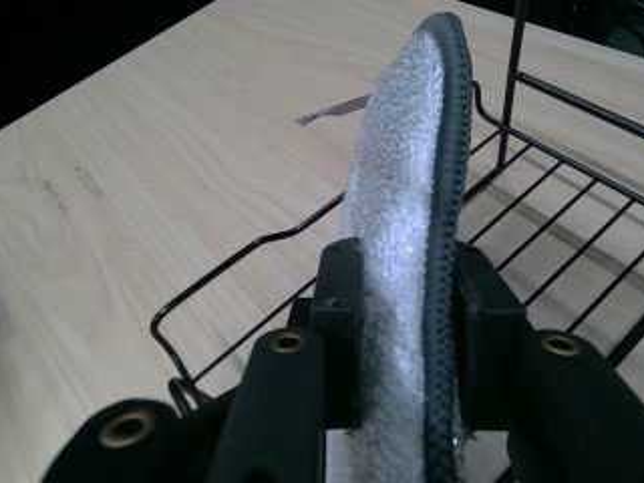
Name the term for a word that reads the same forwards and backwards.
palindrome
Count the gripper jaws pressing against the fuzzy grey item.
two
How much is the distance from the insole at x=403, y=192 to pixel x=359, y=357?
3.4 centimetres
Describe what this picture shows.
A black gripper holds a fuzzy silvery-grey item with a dark stitched edge above a black wire rack on a light wood-grain table.
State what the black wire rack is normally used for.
holding or storing items
